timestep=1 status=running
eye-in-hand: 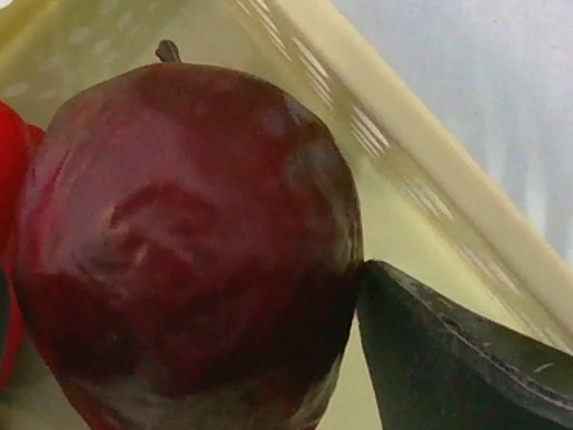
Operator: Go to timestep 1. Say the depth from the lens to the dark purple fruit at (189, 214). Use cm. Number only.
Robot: 10.8
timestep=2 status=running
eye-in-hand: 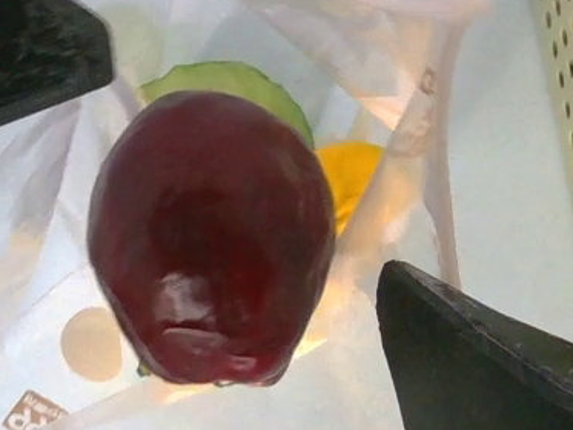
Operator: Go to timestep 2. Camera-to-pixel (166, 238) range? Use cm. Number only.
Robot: 15.4
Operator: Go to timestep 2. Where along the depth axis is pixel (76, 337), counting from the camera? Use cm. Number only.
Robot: 35.1
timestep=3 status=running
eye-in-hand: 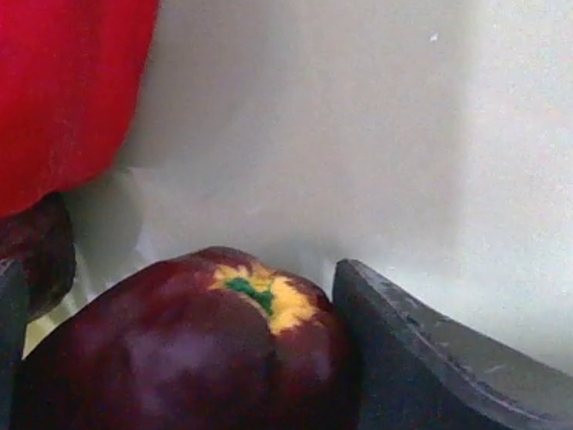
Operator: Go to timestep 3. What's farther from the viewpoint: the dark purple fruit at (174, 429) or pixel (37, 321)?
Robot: pixel (37, 321)
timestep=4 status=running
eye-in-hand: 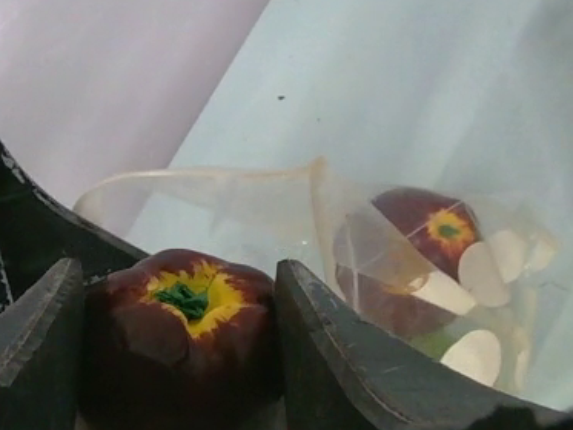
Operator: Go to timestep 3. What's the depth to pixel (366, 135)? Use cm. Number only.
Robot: 14.7
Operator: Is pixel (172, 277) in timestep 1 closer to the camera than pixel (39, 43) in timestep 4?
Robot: Yes
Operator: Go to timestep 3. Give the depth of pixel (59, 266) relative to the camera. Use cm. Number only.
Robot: 15.6
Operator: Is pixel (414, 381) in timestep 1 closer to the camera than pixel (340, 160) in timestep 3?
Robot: Yes
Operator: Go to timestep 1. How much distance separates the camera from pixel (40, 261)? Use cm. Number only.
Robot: 11.4
